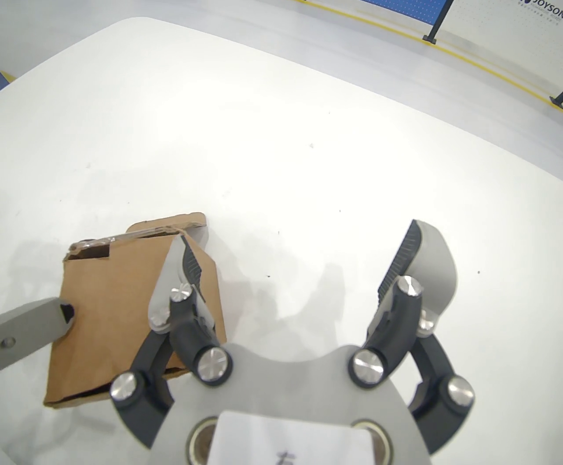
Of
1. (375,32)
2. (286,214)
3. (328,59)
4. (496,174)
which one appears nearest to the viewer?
(286,214)

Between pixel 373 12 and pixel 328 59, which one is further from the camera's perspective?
pixel 373 12

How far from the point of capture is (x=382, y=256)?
22.8 cm

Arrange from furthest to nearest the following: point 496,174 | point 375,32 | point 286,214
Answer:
1. point 375,32
2. point 496,174
3. point 286,214

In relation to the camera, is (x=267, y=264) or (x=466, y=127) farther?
(x=466, y=127)

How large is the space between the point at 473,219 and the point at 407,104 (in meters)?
1.654

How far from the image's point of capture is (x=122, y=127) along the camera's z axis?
27.0cm

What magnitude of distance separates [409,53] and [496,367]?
2.619 meters

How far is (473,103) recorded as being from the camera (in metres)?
1.655

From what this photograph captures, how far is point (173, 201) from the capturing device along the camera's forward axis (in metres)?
0.229

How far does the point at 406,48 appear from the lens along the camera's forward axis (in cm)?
196.5

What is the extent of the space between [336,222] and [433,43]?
302.0 centimetres

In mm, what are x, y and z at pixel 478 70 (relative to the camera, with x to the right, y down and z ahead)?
(1889, -1483, 1958)

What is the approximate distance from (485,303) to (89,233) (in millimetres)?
425

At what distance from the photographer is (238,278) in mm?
201

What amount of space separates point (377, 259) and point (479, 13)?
3.056 meters

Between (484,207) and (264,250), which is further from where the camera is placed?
(484,207)

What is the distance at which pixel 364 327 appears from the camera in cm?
19.3

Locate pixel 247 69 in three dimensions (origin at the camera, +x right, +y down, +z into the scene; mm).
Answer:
(-71, -266, 366)

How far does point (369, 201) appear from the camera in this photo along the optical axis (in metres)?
0.261

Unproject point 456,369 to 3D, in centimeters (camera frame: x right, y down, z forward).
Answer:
(15.7, 14.0, 18.4)

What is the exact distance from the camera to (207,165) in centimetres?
25.7

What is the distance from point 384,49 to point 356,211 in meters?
2.411
